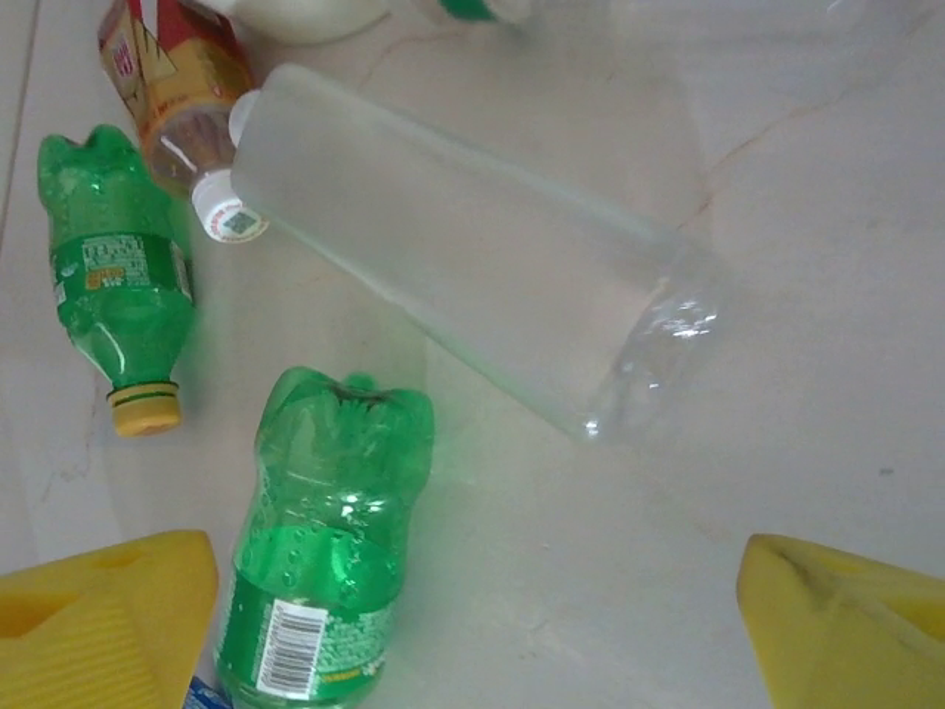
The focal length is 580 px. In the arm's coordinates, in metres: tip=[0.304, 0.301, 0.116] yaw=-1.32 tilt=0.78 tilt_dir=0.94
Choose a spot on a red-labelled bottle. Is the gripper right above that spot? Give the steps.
Red-labelled bottle: pixel (170, 74)
Where the gripper would land: (652, 494)
Gap right in the picture ~ -0.187 m
Gap up in the picture ~ 0.171 m
Picture right, in the arm's axes = (cos(yaw), sin(yaw)) = (cos(-1.32), sin(-1.32)) = (0.248, -0.969)
Picture up, in the arm's axes = (-sin(yaw), cos(yaw)) = (0.969, 0.248)
Move = gap right * picture right + gap up * picture up = -0.187 * (0.248, -0.969) + 0.171 * (0.969, 0.248) = (0.119, 0.224) m
New position = tip + move = (0.304, 0.301) + (0.119, 0.224) = (0.423, 0.525) m
Length of the move = sqrt(0.119**2 + 0.224**2) = 0.254 m
Lined up (within 0.02 m)? 0.254 >= 0.02, so no
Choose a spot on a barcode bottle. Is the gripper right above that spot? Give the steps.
Barcode bottle: pixel (325, 547)
Where the gripper would land: (652, 494)
Gap right in the picture ~ -0.092 m
Gap up in the picture ~ -0.019 m
Picture right, in the arm's axes = (cos(yaw), sin(yaw)) = (cos(-1.32), sin(-1.32)) = (0.248, -0.969)
Picture up, in the arm's axes = (-sin(yaw), cos(yaw)) = (0.969, 0.248)
Move = gap right * picture right + gap up * picture up = -0.092 * (0.248, -0.969) + (-0.019) * (0.969, 0.248) = (-0.041, 0.084) m
New position = tip + move = (0.304, 0.301) + (-0.041, 0.084) = (0.263, 0.385) m
Length of the move = sqrt((-0.041)**2 + 0.084**2) = 0.093 m
Lined up (within 0.02 m)? 0.093 >= 0.02, so no
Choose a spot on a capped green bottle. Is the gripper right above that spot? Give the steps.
Capped green bottle: pixel (118, 281)
Where the gripper would land: (652, 494)
Gap right in the picture ~ -0.237 m
Gap up in the picture ~ 0.087 m
Picture right, in the arm's axes = (cos(yaw), sin(yaw)) = (cos(-1.32), sin(-1.32)) = (0.248, -0.969)
Picture up, in the arm's axes = (-sin(yaw), cos(yaw)) = (0.969, 0.248)
Move = gap right * picture right + gap up * picture up = -0.237 * (0.248, -0.969) + 0.087 * (0.969, 0.248) = (0.026, 0.251) m
New position = tip + move = (0.304, 0.301) + (0.026, 0.251) = (0.330, 0.552) m
Length of the move = sqrt(0.026**2 + 0.251**2) = 0.252 m
Lined up (within 0.02 m)? 0.252 >= 0.02, so no
